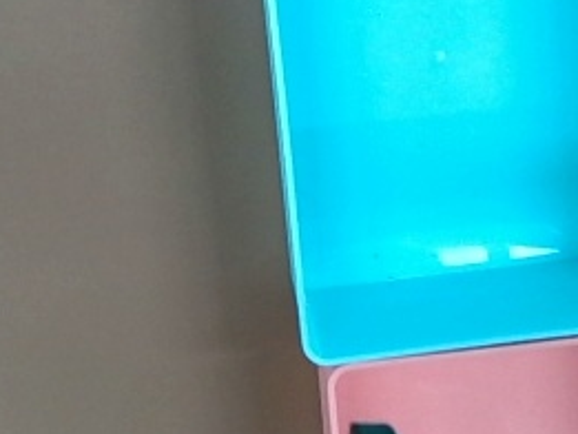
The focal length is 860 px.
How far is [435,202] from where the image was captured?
61.2 cm

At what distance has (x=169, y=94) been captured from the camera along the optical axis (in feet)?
1.846

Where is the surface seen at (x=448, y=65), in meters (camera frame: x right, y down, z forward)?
(0.105, -0.103, 0.589)

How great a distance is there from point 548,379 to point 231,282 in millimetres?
235

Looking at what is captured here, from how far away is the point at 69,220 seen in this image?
574 millimetres

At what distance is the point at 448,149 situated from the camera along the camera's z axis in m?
0.604

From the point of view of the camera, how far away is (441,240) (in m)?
0.619

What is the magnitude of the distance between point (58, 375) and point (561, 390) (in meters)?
0.355

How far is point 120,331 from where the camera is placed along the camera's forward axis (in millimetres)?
597

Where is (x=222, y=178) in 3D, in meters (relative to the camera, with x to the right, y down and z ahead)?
(-0.046, -0.027, 0.582)

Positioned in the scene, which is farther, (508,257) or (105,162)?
(508,257)

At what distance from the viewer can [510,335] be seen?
20.65 inches

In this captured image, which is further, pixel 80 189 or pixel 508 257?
pixel 508 257

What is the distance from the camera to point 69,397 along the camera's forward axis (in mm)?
604

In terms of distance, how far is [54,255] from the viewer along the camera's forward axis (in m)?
0.578

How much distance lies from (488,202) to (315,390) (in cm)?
17.8

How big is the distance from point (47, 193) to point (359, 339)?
22.4cm

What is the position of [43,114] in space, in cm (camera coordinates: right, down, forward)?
(-16.4, -6.8, 55.4)

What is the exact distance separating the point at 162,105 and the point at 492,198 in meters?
0.236

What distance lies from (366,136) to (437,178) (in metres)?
0.058

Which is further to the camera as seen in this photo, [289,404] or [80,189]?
[289,404]
